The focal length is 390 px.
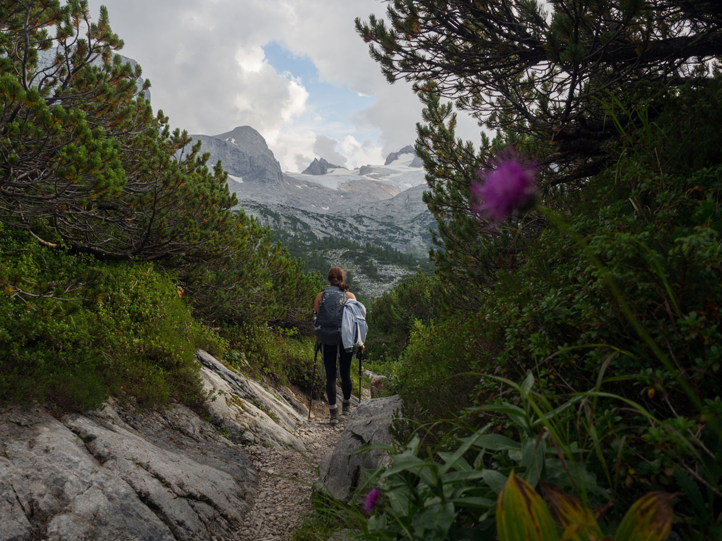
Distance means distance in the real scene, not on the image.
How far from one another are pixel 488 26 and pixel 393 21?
3.64ft

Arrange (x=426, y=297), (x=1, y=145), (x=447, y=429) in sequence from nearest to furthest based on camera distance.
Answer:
(x=447, y=429) < (x=1, y=145) < (x=426, y=297)

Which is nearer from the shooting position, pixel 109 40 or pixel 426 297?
pixel 109 40

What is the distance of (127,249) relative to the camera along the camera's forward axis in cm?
747

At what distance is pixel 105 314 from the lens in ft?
18.4

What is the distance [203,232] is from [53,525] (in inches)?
228

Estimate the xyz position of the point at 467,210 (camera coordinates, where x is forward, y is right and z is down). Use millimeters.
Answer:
(6559, 1778, -1002)

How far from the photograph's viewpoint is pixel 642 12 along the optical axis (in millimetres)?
2912

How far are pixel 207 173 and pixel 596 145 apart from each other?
739 cm

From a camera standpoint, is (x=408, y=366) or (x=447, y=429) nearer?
(x=447, y=429)

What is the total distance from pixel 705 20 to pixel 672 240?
2.42 metres

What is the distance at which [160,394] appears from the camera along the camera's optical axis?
5.34 m

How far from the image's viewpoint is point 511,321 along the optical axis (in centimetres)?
255

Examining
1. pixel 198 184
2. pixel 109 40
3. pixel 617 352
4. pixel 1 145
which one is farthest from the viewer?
pixel 198 184

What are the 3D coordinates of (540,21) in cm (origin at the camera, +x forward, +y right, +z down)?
(348, 159, -221)

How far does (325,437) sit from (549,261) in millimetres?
5906

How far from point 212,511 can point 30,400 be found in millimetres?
1993

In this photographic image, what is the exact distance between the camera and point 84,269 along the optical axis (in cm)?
586

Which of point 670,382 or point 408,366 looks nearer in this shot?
point 670,382

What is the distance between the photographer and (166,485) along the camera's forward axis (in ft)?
12.0

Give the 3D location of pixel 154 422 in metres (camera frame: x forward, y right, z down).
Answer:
(4.96, -2.62, 1.93)

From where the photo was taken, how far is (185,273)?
9156mm

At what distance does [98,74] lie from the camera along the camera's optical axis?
5617 millimetres
